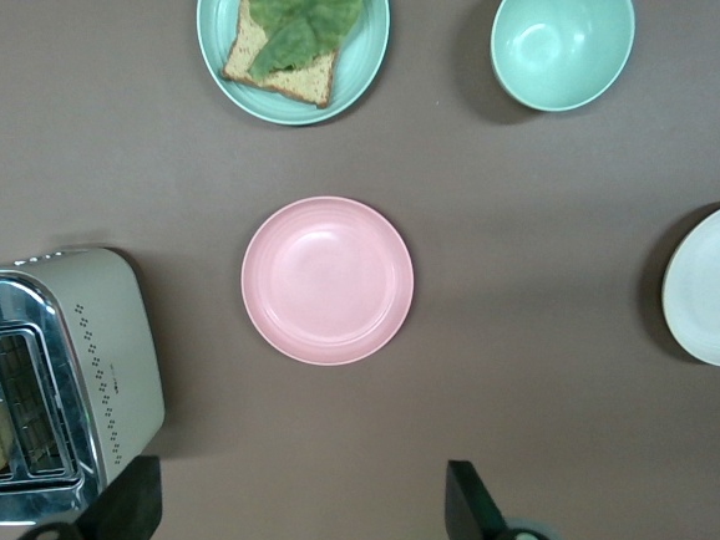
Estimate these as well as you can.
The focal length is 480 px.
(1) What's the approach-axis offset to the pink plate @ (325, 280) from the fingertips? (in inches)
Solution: 16.5 inches
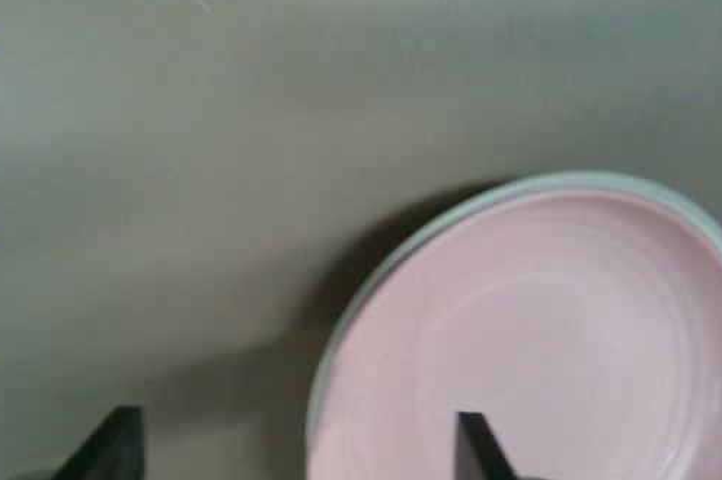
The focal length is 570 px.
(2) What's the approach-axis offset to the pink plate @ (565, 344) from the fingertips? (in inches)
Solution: 2.4 inches
